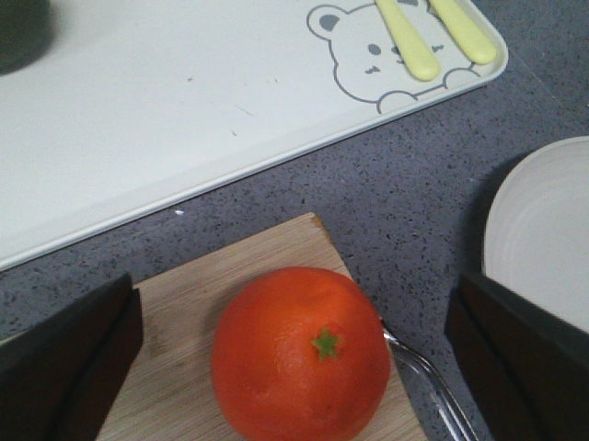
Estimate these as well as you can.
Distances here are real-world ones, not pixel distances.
**Question:** How far are the spot at [202, 161] and the spot at [260, 56] from each other?
**Answer:** Approximately 90 millimeters.

**Question:** what depth is the spot at [260, 56] at
**Answer:** Approximately 302 millimeters.

**Question:** Going by depth from the camera, is the spot at [583, 386] the nearer one relative to the spot at [363, 148]?
**Answer:** Yes.

**Question:** How far into the scene is the spot at [202, 161], counting from the camera?
**Answer:** Approximately 261 millimeters.

**Question:** What distance separates the spot at [438, 53] from the camera?
**Answer:** Approximately 327 millimeters.

**Question:** Tell me how far it is between the spot at [479, 298] and the spot at [133, 322].
**Answer:** Approximately 72 millimeters.

**Question:** Can you tell how far the spot at [479, 298] is from the camera?
**Answer:** Approximately 89 millimeters.

